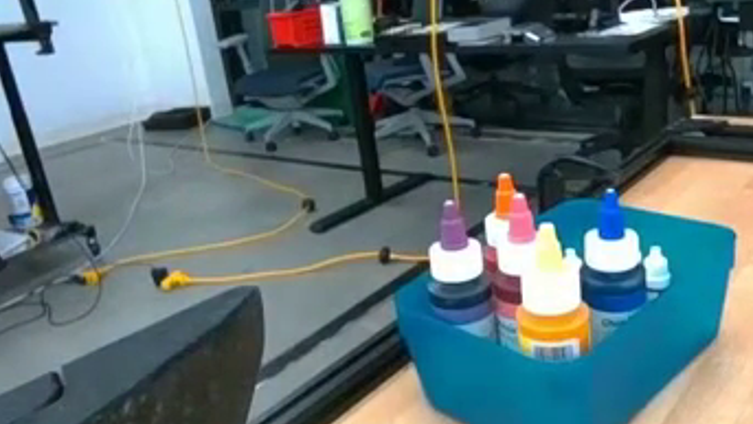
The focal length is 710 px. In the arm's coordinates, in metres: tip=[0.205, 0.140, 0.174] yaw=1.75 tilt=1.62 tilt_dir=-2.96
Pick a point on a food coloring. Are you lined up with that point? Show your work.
Food coloring: pixel (541, 264)
Spot straight below the gripper: below the picture
Offset right in the picture ≈ 0.020 m
Offset up in the picture ≈ 0.207 m
Picture right, in the arm's axes = (cos(yaw), sin(yaw)) = (cos(1.75), sin(1.75)) = (-0.178, 0.984)
Picture up, in the arm's axes = (-sin(yaw), cos(yaw)) = (-0.984, -0.178)
Move = offset right × picture right + offset up × picture up = 0.020 × (-0.178, 0.984) + 0.207 × (-0.984, -0.178) = (-0.207, -0.017) m
Goal = tip + move = (0.205, 0.140) + (-0.207, -0.017) = (-0.002, 0.123) m
Length of the move = √((-0.207)² + (-0.017)²) = 0.208 m
Lined up (within 0.02 m)? 0.208 ≥ 0.02, so no
